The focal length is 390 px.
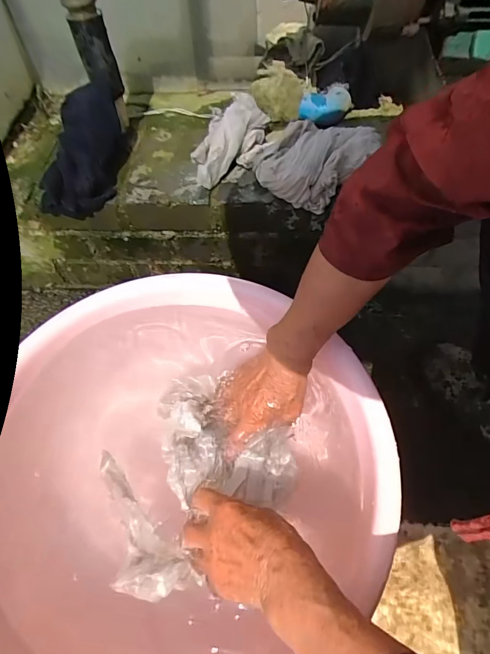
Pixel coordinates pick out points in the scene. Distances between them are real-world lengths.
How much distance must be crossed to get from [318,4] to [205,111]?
24.2 centimetres

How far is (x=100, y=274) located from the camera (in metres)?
0.653

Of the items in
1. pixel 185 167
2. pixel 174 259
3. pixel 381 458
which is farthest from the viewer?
pixel 174 259

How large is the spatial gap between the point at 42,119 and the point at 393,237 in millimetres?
609

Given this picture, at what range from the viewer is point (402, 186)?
0.285m

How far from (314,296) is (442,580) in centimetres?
37.0

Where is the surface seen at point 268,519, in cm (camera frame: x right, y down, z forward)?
(2.0, 16.6, 34.0)

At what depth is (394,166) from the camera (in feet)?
0.940

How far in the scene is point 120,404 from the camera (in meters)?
0.511

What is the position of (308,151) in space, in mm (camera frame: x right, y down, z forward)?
(73, -200, 447)

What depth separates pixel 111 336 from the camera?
0.532 metres

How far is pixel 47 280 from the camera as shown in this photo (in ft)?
2.211

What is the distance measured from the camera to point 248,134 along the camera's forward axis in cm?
51.7

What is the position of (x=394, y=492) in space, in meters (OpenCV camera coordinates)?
(0.138, 0.151, 0.361)

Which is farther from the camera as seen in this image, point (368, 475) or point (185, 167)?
point (185, 167)

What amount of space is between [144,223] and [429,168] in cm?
38.8

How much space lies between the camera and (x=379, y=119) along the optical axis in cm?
59.6

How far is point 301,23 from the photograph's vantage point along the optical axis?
0.599 meters

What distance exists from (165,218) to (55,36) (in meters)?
0.346

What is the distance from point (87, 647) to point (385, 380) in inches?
18.77

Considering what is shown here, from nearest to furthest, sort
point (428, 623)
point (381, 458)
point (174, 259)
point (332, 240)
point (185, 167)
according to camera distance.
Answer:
point (332, 240), point (381, 458), point (428, 623), point (185, 167), point (174, 259)

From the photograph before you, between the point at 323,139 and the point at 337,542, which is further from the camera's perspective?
the point at 323,139
